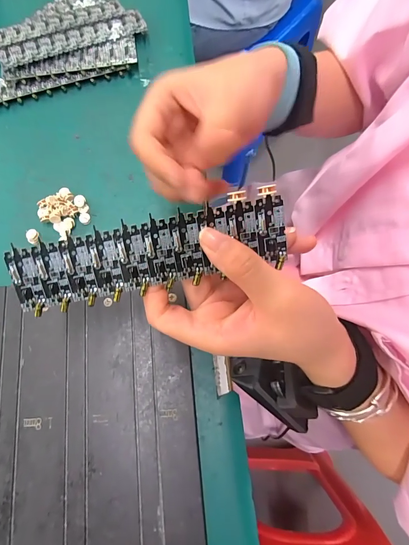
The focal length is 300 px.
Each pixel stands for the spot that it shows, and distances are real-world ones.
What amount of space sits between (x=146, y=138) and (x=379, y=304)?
0.193m

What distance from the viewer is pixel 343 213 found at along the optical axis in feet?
0.885

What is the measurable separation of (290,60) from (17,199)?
0.257 metres

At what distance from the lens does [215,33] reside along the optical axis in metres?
0.626

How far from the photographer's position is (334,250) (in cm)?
27.7

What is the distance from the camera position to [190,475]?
0.699ft

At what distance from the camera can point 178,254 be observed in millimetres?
169

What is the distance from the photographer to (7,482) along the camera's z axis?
0.636 feet

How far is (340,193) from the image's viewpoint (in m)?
0.252

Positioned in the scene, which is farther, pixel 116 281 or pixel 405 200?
pixel 405 200

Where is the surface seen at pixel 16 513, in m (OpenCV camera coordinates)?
(-0.134, 0.170, 0.191)

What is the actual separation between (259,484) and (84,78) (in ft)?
3.558

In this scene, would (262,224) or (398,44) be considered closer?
(262,224)

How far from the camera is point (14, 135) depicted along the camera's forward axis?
28.0 cm

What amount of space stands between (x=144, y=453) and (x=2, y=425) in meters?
0.109

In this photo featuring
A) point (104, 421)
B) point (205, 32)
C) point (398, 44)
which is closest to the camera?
point (104, 421)

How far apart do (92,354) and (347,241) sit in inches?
8.70

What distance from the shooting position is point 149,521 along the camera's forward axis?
201mm

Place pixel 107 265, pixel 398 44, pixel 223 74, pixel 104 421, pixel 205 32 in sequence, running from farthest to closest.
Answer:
pixel 205 32 > pixel 398 44 > pixel 104 421 > pixel 223 74 > pixel 107 265

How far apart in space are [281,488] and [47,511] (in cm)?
91.9

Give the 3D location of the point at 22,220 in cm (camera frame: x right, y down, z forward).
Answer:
(-17.5, -4.9, 25.7)

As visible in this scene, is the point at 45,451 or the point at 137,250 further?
the point at 45,451

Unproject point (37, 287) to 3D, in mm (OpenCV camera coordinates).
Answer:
(-99, 9, 160)
